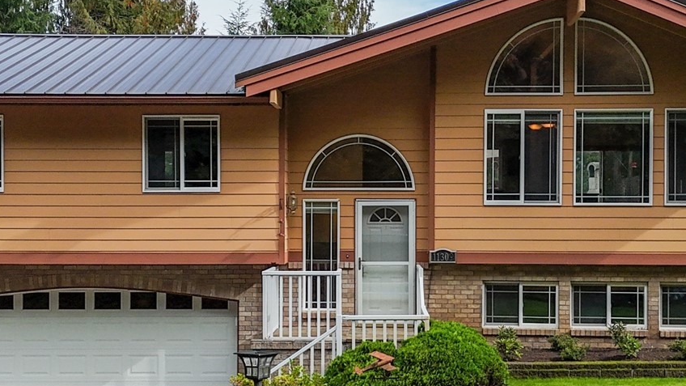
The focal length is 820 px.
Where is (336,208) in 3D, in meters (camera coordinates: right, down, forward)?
(-0.10, 0.25, 12.98)

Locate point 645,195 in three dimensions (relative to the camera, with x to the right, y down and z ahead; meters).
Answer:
(4.56, 0.04, 12.34)

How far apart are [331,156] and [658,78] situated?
200 inches

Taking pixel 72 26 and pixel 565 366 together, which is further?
pixel 72 26

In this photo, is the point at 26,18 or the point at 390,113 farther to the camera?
the point at 26,18

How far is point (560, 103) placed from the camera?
41.1ft

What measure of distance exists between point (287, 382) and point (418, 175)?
4783mm

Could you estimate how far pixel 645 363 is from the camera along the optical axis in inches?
461

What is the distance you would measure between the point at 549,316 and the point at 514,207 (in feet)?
5.92

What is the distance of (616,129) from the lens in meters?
12.5

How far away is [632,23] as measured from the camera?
12442mm

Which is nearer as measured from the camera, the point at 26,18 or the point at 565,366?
the point at 565,366

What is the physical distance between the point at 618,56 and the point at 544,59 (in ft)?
3.64

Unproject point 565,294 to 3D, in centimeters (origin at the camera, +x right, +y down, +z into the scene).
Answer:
(344, 158, 1261)

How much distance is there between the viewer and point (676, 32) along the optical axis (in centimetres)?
1211

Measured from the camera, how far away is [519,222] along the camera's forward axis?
12419mm

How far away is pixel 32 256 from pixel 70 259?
1.86 ft

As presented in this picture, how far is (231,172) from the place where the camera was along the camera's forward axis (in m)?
12.4

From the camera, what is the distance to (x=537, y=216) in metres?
12.4

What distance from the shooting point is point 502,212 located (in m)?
12.5

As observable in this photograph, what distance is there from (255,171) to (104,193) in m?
2.28
